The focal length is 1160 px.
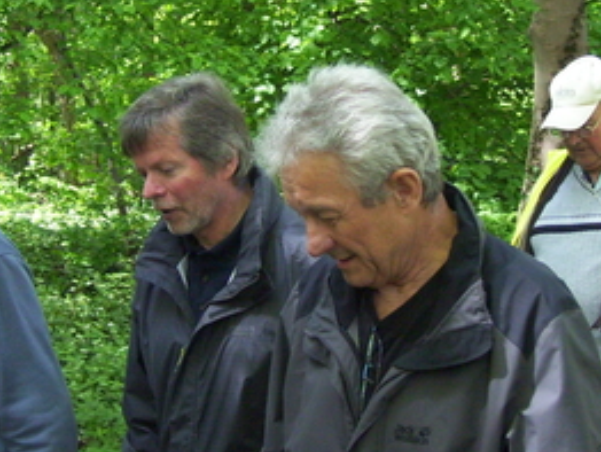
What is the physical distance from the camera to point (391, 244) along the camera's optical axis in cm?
217

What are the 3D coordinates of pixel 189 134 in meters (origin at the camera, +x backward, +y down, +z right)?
(-2.83, -0.22, -0.27)

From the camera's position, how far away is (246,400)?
272 cm

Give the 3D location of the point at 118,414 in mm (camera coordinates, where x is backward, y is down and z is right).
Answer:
(-7023, 1120, -1091)

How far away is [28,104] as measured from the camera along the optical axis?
443 inches

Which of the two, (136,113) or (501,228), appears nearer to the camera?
(136,113)

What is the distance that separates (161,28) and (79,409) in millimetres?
4449

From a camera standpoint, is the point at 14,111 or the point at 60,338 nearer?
the point at 60,338

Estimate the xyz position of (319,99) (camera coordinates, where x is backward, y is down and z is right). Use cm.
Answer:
(-220, -24, 4)

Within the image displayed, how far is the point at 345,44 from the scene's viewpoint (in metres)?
11.2

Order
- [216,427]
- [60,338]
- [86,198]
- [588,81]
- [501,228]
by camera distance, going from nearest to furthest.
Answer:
1. [216,427]
2. [588,81]
3. [60,338]
4. [501,228]
5. [86,198]

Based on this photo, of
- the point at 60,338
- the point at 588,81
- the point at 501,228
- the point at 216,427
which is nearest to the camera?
the point at 216,427

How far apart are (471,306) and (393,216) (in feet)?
0.72

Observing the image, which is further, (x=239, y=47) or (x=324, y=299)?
(x=239, y=47)

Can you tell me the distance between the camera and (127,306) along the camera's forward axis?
31.3 feet

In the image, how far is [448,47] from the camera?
11.0 m

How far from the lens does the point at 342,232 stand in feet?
7.08

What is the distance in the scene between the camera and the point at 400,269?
221 centimetres

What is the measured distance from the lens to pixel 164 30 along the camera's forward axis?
34.3 feet

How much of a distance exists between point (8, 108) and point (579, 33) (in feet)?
18.7

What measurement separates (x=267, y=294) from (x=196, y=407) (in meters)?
0.32

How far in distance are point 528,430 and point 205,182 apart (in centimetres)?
111

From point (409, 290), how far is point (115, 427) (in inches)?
195
